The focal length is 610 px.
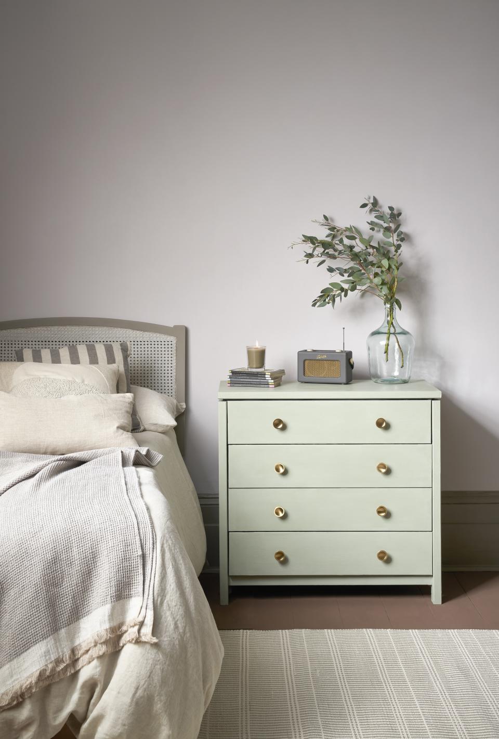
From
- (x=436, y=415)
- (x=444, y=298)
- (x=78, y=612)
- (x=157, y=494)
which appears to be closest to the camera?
(x=78, y=612)

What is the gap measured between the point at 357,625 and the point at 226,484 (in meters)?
0.68

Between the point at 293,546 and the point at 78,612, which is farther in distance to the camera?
the point at 293,546

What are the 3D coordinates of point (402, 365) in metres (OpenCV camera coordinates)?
(0.62, -0.01, 2.50)

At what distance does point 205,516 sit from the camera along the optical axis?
2775 mm

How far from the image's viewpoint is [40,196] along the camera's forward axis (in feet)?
8.83

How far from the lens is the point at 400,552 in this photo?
231 cm

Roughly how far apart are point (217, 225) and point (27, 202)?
84cm

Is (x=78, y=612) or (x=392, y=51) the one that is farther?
(x=392, y=51)

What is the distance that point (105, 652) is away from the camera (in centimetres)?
127

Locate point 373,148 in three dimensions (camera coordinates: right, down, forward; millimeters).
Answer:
(539, -956, 2656)

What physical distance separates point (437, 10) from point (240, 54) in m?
0.85

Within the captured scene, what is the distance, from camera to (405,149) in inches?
104

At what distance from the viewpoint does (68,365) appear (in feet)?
7.73

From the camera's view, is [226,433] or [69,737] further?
[226,433]

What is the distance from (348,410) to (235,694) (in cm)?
103

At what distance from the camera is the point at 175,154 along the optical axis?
267cm

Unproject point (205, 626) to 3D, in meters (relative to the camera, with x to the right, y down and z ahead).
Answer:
(-0.10, 0.58, 1.39)

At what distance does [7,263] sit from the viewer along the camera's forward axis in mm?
2715

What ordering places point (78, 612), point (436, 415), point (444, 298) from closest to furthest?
point (78, 612) < point (436, 415) < point (444, 298)

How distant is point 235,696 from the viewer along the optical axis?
1751 millimetres

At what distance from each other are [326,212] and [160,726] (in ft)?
6.81

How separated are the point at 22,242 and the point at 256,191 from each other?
1054mm
